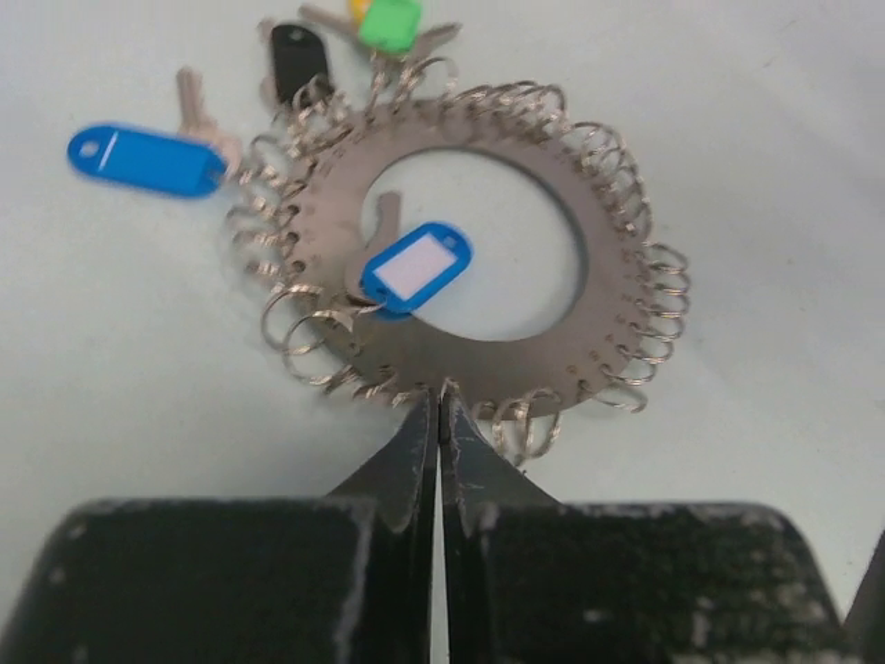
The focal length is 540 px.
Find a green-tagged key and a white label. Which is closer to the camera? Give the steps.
Green-tagged key: at (389, 28), depth ~ 23.6 cm
White label: at (425, 259), depth ~ 18.7 cm
Depths: 18.7 < 23.6
Answer: white label
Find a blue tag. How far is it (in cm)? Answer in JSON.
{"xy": [127, 155], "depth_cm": 18.2}
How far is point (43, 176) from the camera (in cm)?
17.9
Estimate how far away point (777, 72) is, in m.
0.312
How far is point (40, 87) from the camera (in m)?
0.193
